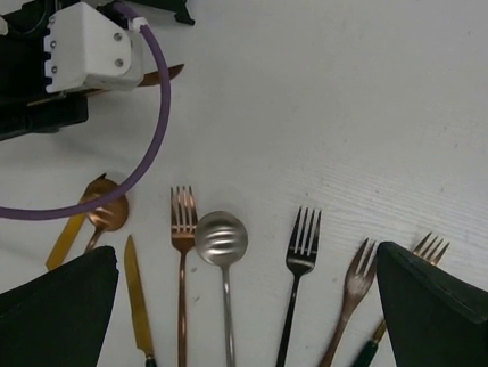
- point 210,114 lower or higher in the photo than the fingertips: higher
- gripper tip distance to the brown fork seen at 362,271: 0.27m
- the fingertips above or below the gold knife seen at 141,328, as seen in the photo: above
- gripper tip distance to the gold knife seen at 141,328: 0.30m
